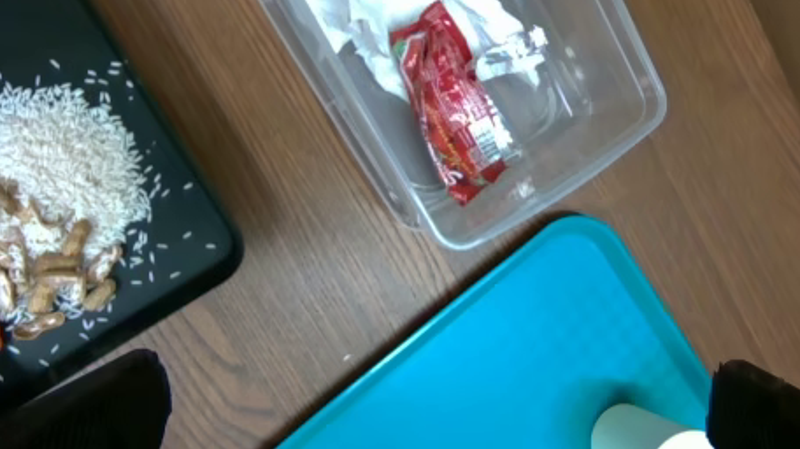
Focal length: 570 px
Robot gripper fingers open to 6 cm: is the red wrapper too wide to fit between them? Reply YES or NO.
NO.
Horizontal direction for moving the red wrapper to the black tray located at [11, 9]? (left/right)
Left.
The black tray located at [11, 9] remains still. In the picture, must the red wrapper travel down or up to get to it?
Up.
